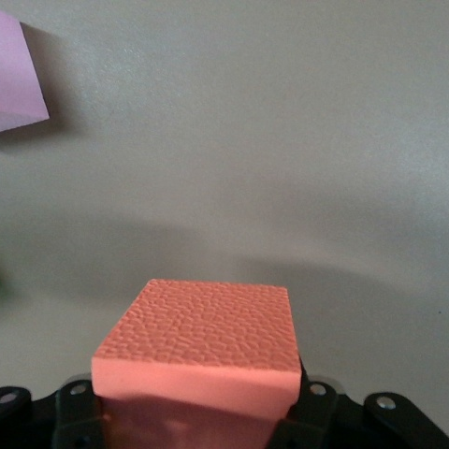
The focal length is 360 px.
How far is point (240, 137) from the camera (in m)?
0.241
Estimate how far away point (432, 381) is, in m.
0.278
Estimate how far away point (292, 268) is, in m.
0.262
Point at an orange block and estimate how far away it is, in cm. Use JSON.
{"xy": [207, 345], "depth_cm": 11.6}
